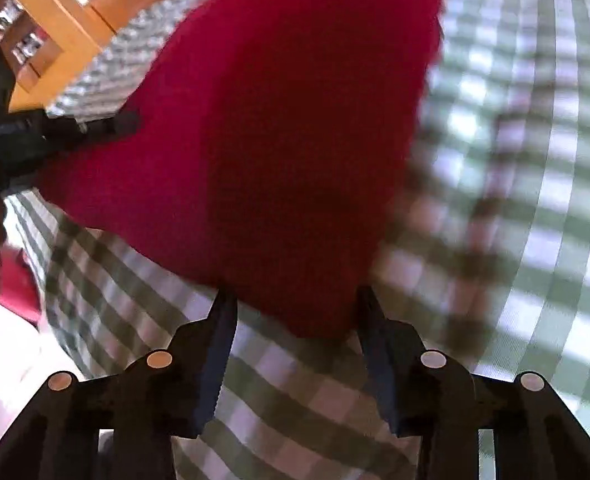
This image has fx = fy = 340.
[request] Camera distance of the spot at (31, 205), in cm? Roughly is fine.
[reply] Around 39 cm.
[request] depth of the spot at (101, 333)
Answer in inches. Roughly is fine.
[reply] I'd estimate 8 in.
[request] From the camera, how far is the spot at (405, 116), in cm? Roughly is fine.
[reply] Its depth is about 13 cm.
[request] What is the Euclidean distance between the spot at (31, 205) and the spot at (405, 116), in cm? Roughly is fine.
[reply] approx 50 cm
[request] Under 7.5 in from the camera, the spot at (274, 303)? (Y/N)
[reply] Y
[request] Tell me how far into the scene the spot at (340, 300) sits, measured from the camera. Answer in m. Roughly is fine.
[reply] Roughly 0.13 m.
